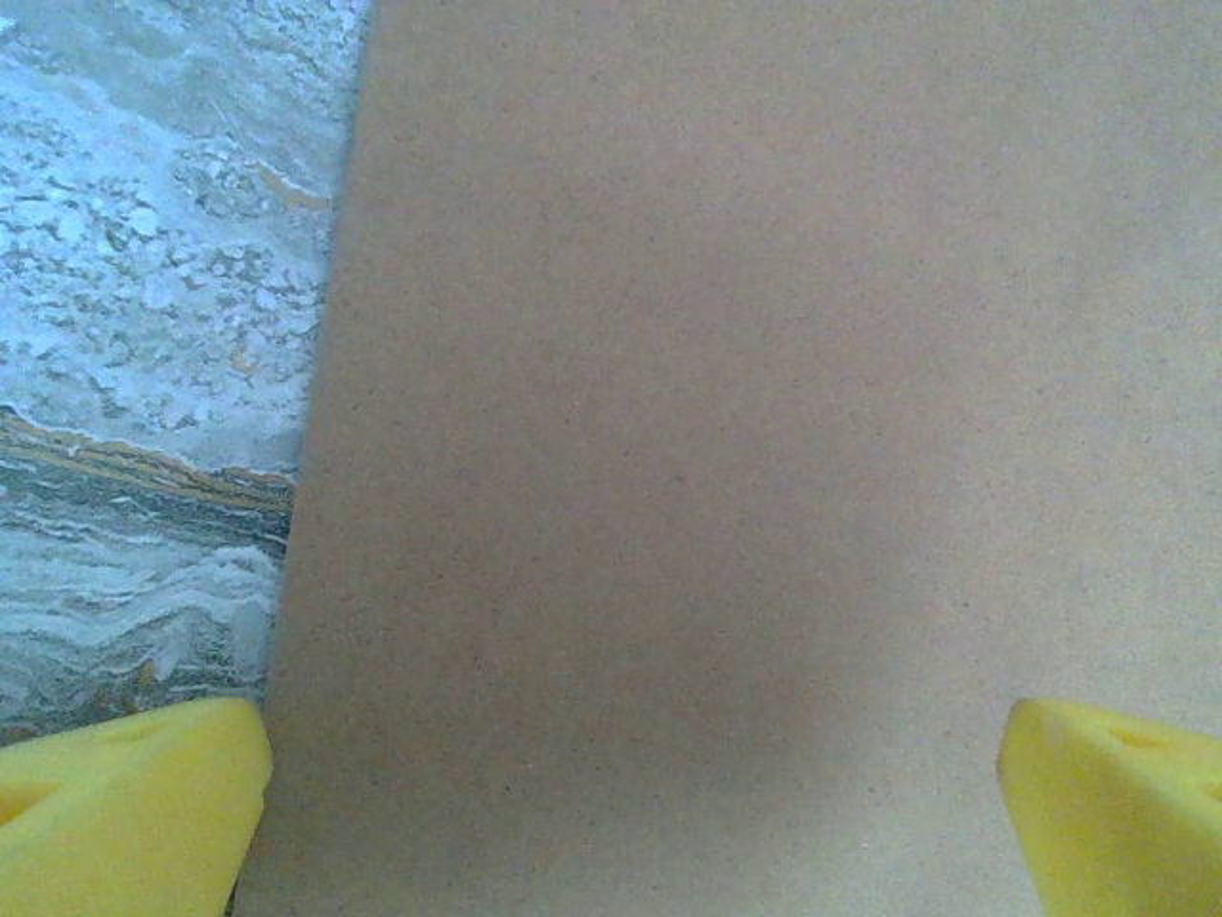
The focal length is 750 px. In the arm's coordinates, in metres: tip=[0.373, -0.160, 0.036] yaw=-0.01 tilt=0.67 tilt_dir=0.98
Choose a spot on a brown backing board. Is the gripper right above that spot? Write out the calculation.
Brown backing board: at (760, 438)
Where the gripper would land: (588, 714)
Gap right in the picture ≈ 0.027 m
Gap up in the picture ≈ 0.040 m
Picture right, in the arm's axes = (cos(yaw), sin(yaw)) = (cos(-0.01), sin(-0.01)) = (1.000, -0.010)
Picture up, in the arm's axes = (-sin(yaw), cos(yaw)) = (0.010, 1.000)
Move = gap right × picture right + gap up × picture up = 0.027 × (1.000, -0.010) + 0.040 × (0.010, 1.000) = (0.027, 0.040) m
Goal = tip + move = (0.373, -0.160) + (0.027, 0.040) = (0.400, -0.120) m
Distance to move = √(0.027² + 0.040²) = 0.048 m
Lined up (within 0.02 m)? 0.048 ≥ 0.02, so no
